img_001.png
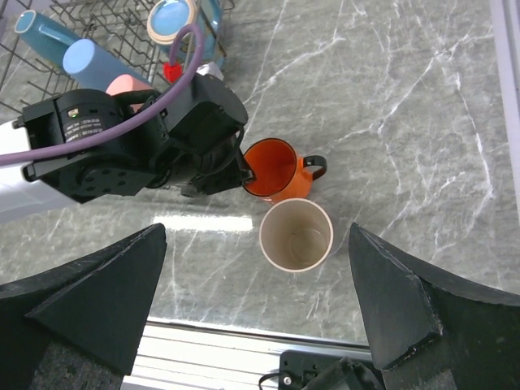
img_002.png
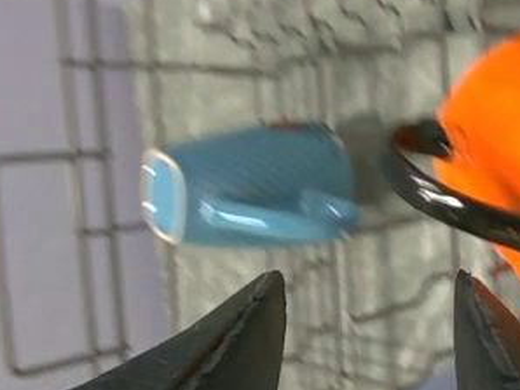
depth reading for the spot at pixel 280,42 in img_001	61 cm
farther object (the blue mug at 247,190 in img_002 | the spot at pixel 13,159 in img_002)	the spot at pixel 13,159 in img_002
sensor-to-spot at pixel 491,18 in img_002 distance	37 cm
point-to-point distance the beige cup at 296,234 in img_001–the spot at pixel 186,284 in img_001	20 cm
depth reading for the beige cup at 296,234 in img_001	50 cm
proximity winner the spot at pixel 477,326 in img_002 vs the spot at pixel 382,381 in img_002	the spot at pixel 477,326 in img_002
